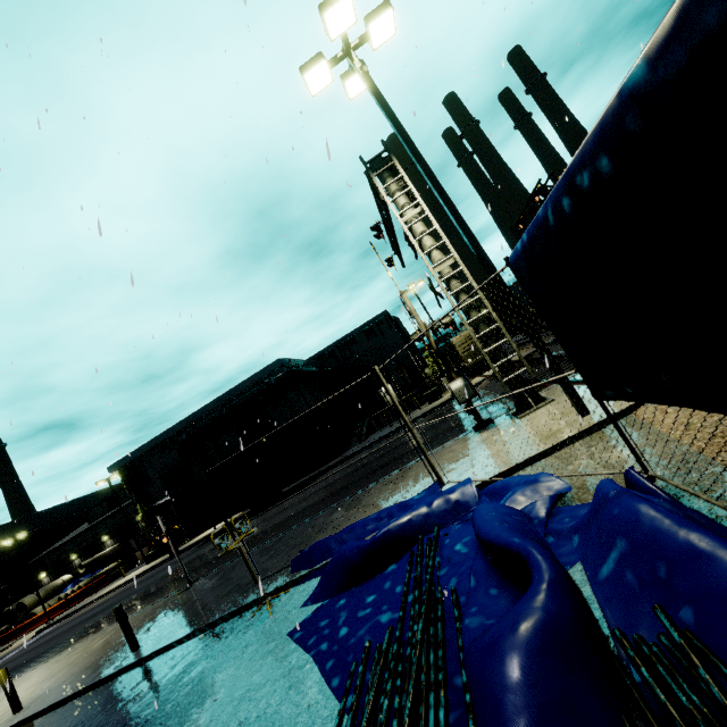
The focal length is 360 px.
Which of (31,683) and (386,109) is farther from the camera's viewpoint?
(31,683)

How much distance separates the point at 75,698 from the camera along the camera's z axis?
28.7ft

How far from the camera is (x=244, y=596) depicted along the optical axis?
8.47 meters

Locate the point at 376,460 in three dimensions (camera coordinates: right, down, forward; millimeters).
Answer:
(708, 5260, 19688)

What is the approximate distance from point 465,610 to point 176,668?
21.9 ft

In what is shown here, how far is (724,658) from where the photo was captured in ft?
7.14

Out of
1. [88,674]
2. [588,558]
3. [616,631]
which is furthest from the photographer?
[88,674]

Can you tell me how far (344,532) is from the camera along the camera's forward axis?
8055mm

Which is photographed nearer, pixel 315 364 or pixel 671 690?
pixel 671 690

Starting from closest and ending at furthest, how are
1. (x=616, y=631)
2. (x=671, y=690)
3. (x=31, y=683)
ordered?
1. (x=671, y=690)
2. (x=616, y=631)
3. (x=31, y=683)

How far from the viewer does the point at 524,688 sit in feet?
7.38

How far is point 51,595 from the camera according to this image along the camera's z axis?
1769 inches

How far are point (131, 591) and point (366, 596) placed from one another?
28.4 meters

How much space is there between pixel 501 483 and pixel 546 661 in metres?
4.04

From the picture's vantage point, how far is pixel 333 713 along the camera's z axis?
144 inches

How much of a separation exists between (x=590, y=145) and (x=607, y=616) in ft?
11.4

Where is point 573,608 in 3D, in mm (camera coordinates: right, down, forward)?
(1533, 1790, 2658)

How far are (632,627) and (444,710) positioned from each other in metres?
1.55

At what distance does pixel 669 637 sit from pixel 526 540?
1.15 m

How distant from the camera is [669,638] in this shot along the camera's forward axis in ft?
7.98

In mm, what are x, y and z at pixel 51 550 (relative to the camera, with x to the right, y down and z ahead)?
(-43320, 25960, 50500)

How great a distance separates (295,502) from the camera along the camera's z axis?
2161 centimetres

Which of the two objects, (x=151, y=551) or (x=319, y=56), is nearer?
(x=319, y=56)
